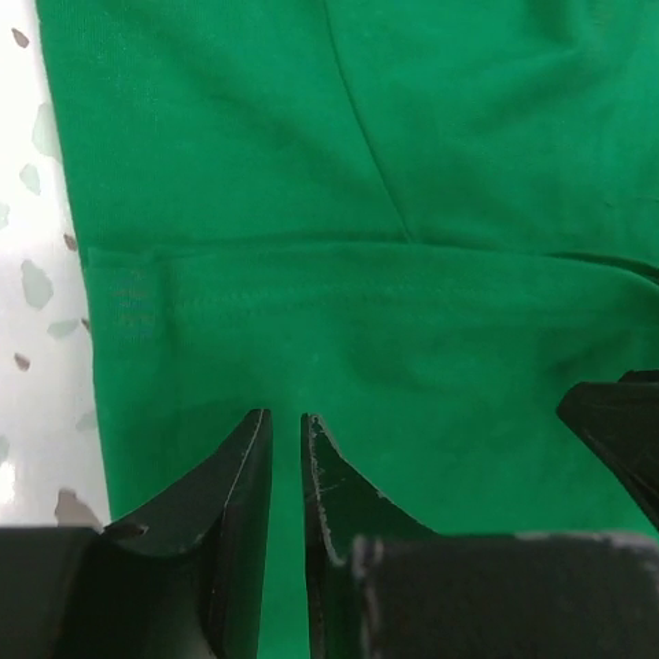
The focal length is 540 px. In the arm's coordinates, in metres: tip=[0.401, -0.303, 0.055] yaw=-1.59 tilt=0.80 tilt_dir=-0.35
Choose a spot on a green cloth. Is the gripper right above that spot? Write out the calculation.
Green cloth: pixel (393, 218)
Spot straight below the gripper: (261, 401)
Gap right in the image ~ 0.046 m
Gap up in the image ~ 0.061 m
Image right, in the arm's axes = (cos(yaw), sin(yaw)) = (cos(-1.59), sin(-1.59)) = (-0.019, -1.000)
Image up, in the arm's axes = (-sin(yaw), cos(yaw)) = (1.000, -0.019)
Move = gap right * image right + gap up * image up = 0.046 * (-0.019, -1.000) + 0.061 * (1.000, -0.019) = (0.060, -0.047) m
Target = tip + move = (0.401, -0.303) + (0.060, -0.047) = (0.461, -0.350) m
Distance to move = sqrt(0.060**2 + (-0.047)**2) = 0.076 m
Lined up (within 0.02 m)? 0.076 >= 0.02, so no
